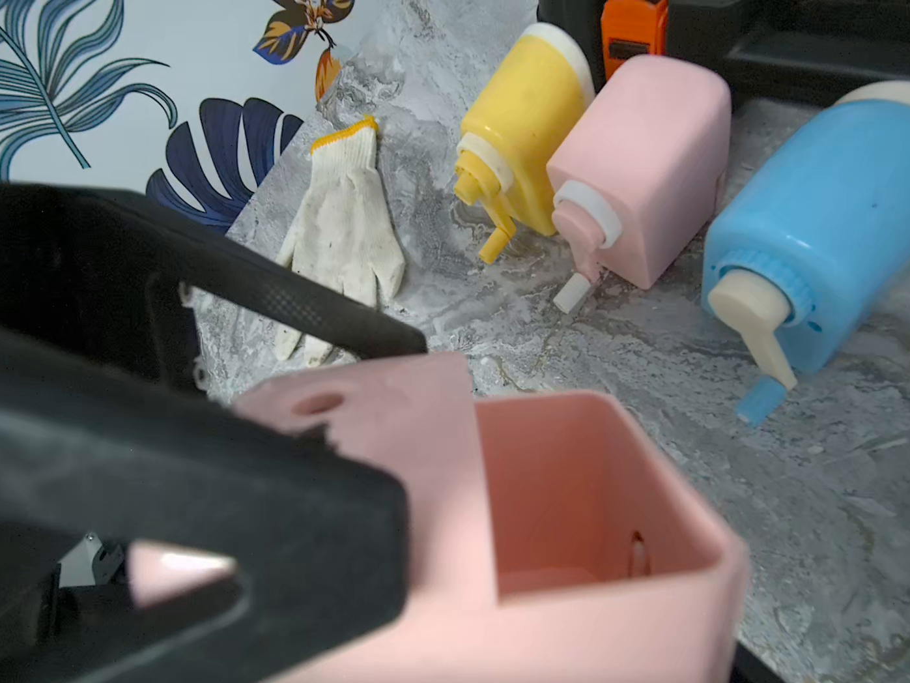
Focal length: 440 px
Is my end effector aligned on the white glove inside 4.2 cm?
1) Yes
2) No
2)

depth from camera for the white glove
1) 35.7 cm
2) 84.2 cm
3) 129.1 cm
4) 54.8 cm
1)

